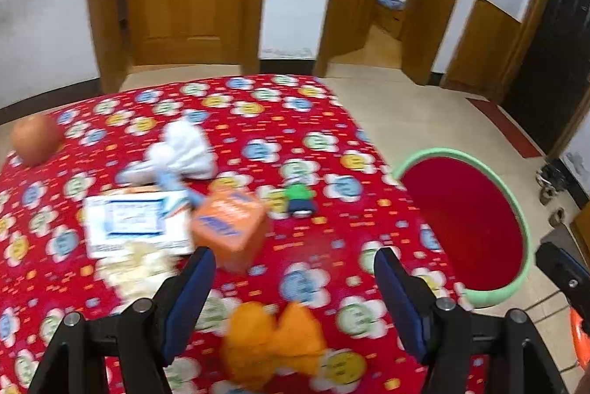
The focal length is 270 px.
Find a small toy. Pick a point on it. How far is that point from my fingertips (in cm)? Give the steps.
Where the fingertips would meet: at (297, 250), depth ~ 13.1 cm
Small toy: at (299, 195), depth ~ 24.5 cm
Ahead = object depth - fingertip depth = 24.5 - 13.1 = 11.4 cm
Right of the fingertips ~ 0.2 cm
Down from the fingertips ~ -2.1 cm
Straight-line distance = sqrt(ahead**2 + right**2 + down**2) = sqrt(11.4**2 + 0.2**2 + (-2.1)**2) = 11.6 cm
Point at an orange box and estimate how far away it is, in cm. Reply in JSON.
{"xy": [231, 223], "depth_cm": 17.9}
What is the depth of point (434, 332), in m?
0.06
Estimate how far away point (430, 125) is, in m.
1.50
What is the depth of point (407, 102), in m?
1.64
